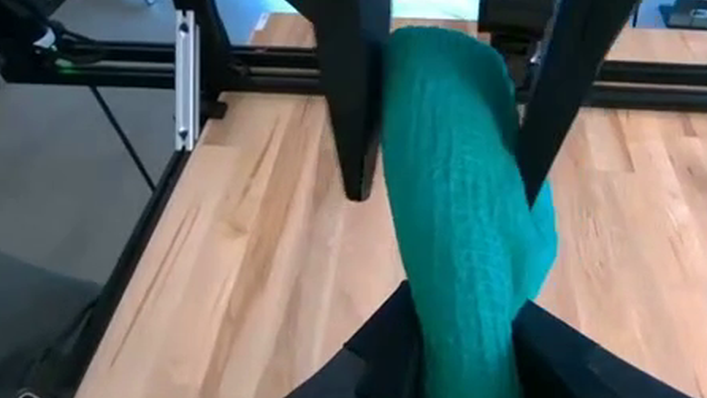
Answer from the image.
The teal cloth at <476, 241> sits 3.2 centimeters from the gripper's fingertips.
